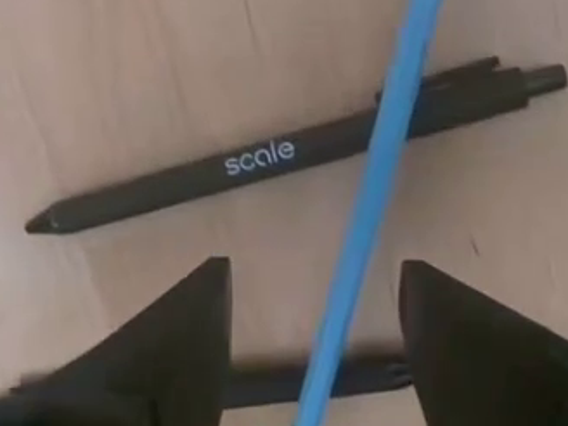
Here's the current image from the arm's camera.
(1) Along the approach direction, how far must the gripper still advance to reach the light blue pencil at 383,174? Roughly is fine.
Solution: The light blue pencil at 383,174: 0.03 metres.
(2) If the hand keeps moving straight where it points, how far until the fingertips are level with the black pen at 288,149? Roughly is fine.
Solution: Still 0.04 metres.
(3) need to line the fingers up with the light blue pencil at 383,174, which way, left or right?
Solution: Right, no doubt.
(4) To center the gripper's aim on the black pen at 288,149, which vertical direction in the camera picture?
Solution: I'd say up.
